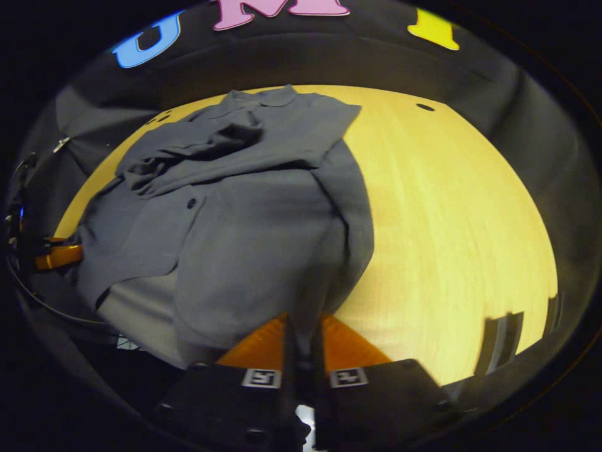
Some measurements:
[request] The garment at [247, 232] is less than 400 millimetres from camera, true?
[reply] yes
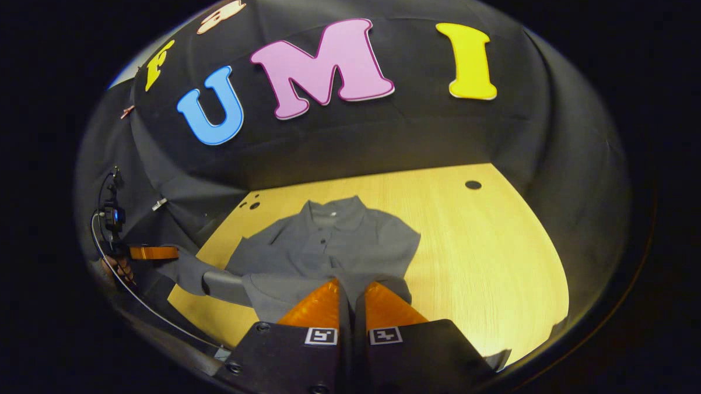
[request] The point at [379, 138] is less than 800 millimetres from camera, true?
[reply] yes
